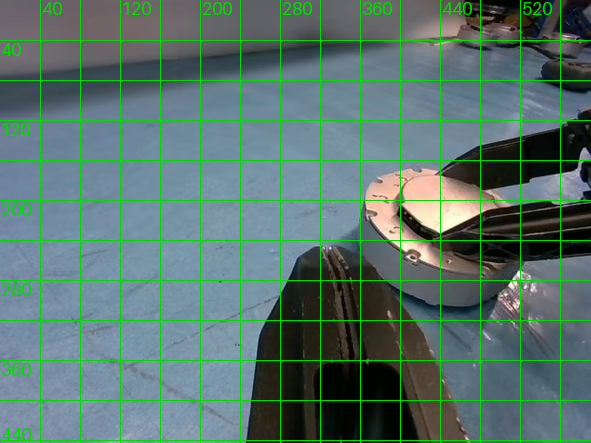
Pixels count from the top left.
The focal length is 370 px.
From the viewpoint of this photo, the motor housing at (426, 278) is 18cm away.
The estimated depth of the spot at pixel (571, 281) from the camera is 22cm.
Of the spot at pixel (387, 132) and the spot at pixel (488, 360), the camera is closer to the spot at pixel (488, 360).
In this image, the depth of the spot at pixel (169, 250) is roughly 21cm.
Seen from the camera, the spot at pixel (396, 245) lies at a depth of 19cm.
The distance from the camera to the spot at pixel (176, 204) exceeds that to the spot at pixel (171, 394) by 11cm.
